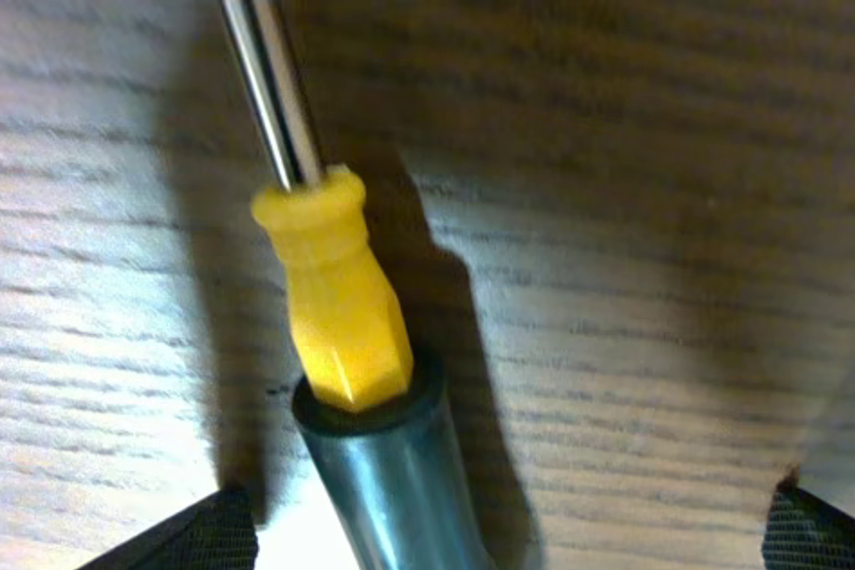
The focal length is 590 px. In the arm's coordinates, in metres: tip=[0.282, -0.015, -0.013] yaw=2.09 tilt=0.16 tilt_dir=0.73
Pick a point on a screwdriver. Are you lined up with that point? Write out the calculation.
Screwdriver: pixel (368, 404)
Going straight down, the gripper lands at: (503, 537)
Offset right in the image ≈ -0.014 m
Offset up in the image ≈ 0.039 m
Image right, in the arm's axes = (cos(yaw), sin(yaw)) = (cos(2.09), sin(2.09)) = (-0.496, 0.868)
Image up, in the arm's axes = (-sin(yaw), cos(yaw)) = (-0.868, -0.496)
Move = offset right * image right + offset up * image up = -0.014 * (-0.496, 0.868) + 0.039 * (-0.868, -0.496) = (-0.027, -0.031) m
Goal = tip + move = (0.282, -0.015) + (-0.027, -0.031) = (0.255, -0.046) m
Length of the move = sqrt((-0.027)^2 + (-0.031)^2) = 0.041 m
Lined up (within 0.02 m)? 0.041 >= 0.02, so no
